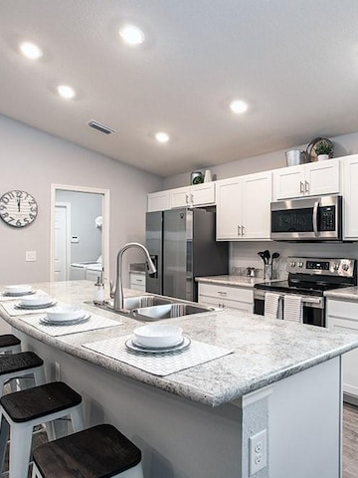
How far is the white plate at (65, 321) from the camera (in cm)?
173.4
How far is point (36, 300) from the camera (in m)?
2.18
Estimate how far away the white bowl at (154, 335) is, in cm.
126.9
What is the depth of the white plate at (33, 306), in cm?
214.1
